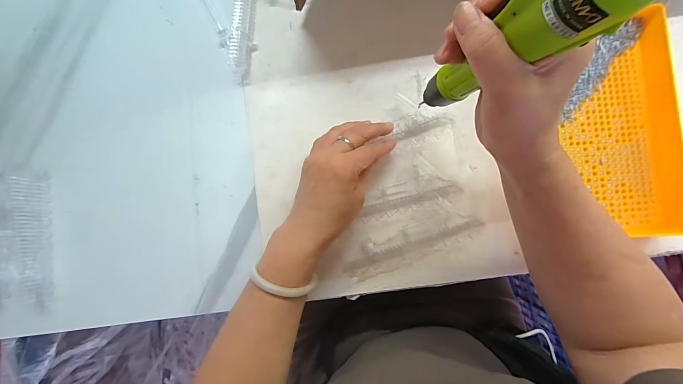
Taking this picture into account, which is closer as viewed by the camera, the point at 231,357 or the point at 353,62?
the point at 231,357

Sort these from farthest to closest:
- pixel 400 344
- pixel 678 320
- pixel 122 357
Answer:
pixel 122 357 → pixel 400 344 → pixel 678 320

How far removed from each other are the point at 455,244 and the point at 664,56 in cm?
29.3

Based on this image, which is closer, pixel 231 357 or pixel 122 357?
pixel 231 357

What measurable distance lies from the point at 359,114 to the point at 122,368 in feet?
3.430

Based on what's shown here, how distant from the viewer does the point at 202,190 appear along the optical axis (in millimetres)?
391

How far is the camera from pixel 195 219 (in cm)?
39.1

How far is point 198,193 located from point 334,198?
0.196 metres

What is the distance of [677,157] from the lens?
32.1 cm

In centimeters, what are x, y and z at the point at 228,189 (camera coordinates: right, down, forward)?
(-14.0, -0.3, 39.0)

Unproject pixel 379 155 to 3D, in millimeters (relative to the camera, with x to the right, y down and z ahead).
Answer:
(40, -38, 328)

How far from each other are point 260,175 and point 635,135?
43.0 cm

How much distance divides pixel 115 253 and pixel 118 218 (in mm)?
46

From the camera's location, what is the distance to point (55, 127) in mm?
412

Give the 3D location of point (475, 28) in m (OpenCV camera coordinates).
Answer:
(0.081, -0.099, 0.190)

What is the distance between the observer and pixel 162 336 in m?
1.060

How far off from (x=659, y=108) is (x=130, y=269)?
0.646 meters

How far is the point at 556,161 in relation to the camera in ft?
0.750

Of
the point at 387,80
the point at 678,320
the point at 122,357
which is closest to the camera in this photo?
the point at 678,320

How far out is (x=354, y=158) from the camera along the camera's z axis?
1.008 ft

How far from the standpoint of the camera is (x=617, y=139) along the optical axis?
348mm

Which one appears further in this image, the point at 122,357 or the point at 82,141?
the point at 122,357

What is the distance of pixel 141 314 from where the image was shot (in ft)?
1.288
